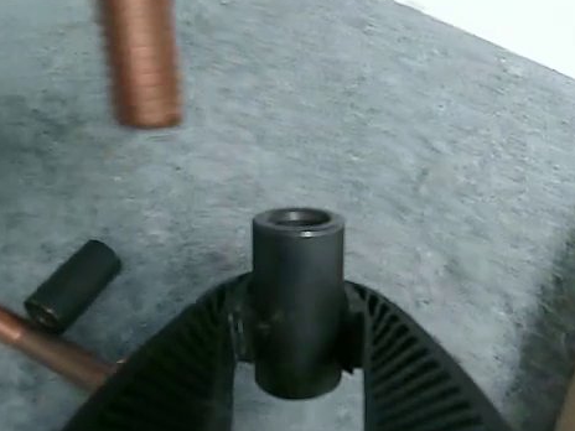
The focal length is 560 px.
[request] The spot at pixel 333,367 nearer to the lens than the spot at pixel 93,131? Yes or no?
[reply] yes
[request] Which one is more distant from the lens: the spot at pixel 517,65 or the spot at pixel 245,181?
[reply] the spot at pixel 517,65
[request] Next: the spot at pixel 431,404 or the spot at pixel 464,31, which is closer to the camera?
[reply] the spot at pixel 431,404
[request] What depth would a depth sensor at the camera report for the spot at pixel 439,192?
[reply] about 29.5cm
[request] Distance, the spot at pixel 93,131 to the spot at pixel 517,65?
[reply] about 30.3cm
